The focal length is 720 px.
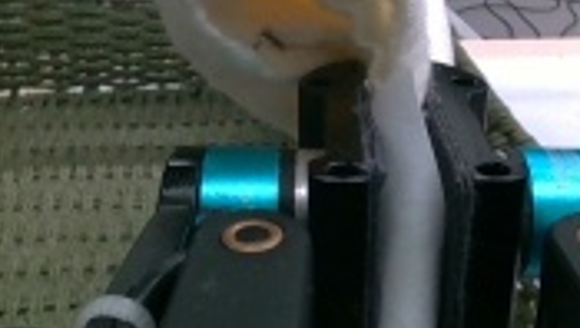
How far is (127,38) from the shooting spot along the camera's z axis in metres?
0.459

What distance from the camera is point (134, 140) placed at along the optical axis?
0.436 metres

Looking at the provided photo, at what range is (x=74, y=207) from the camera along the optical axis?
1.260ft

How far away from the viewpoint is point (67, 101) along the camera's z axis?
0.470 m

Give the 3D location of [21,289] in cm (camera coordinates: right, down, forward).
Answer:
(-12.1, 5.6, 33.6)

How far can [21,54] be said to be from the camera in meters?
0.453

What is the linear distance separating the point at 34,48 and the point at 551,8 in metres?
2.284

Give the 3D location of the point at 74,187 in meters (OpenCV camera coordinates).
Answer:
(-0.117, 0.012, 0.398)

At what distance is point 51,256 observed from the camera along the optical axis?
0.353 m

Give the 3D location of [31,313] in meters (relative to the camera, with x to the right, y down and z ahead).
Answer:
(-0.112, 0.064, 0.325)

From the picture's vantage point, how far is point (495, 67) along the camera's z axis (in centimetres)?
55.4

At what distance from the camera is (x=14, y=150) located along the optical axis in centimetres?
42.2

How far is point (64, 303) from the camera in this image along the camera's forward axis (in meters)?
0.331
